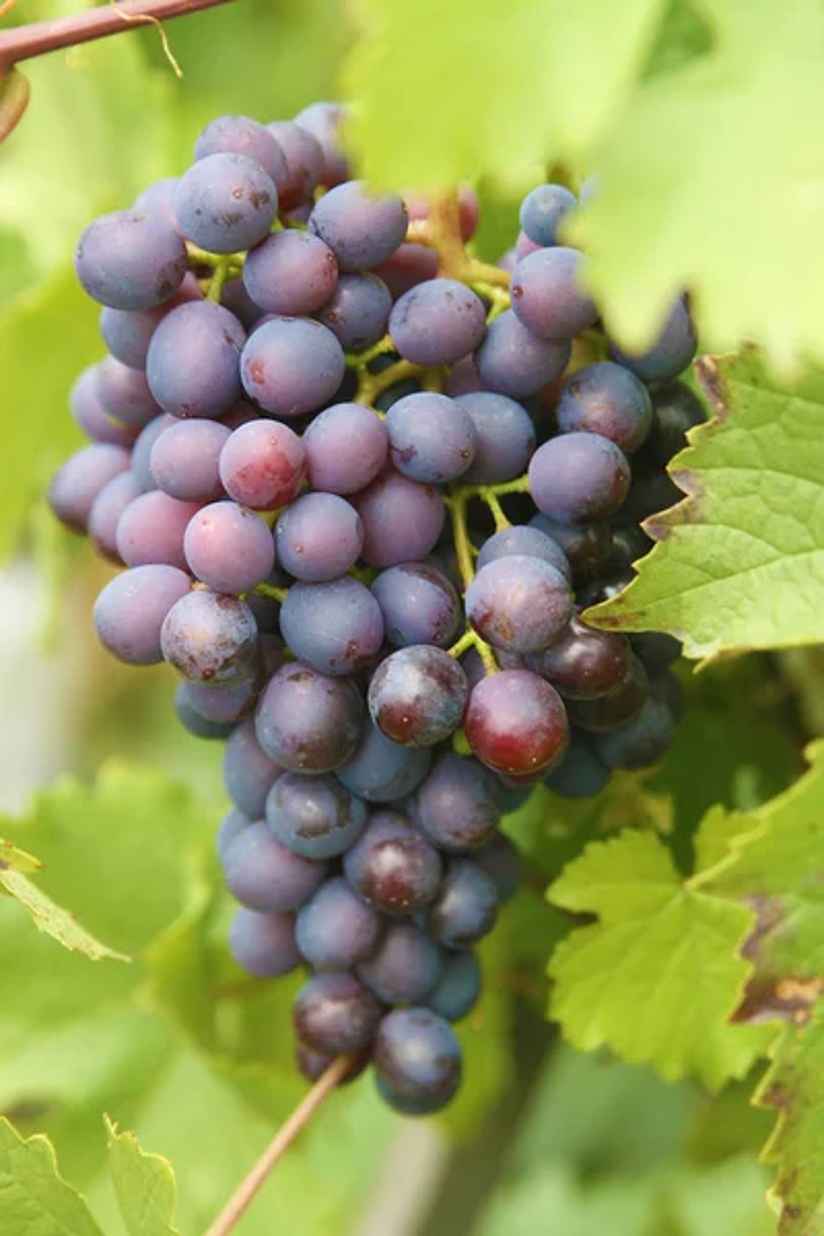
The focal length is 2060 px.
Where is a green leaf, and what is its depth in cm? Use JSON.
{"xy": [651, 965], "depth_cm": 39.1}
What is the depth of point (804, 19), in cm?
29.3
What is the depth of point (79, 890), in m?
0.484
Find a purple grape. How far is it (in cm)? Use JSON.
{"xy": [130, 260], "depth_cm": 33.6}
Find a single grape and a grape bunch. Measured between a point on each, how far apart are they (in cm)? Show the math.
Single grape: pixel (310, 719), depth ≈ 33.6 cm
Grape bunch: pixel (371, 557), depth ≈ 34.2 cm
Gap in the image plane ≈ 2.8 cm
Depth gap = 34.2 - 33.6 = 0.6 cm
Distance = √(gap in the image plane² + depth gap²) = √(2.8² + 0.6²) = 2.9 cm
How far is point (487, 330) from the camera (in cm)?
34.5
